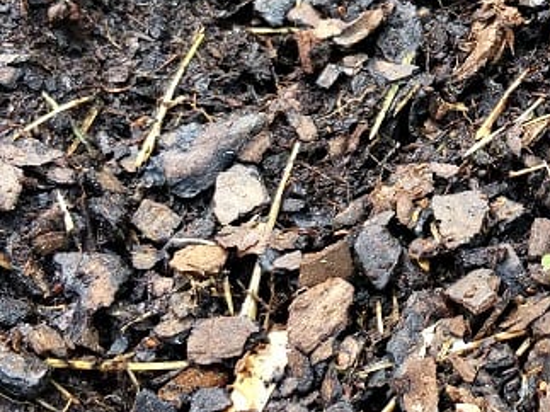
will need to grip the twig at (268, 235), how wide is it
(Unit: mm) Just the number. 2
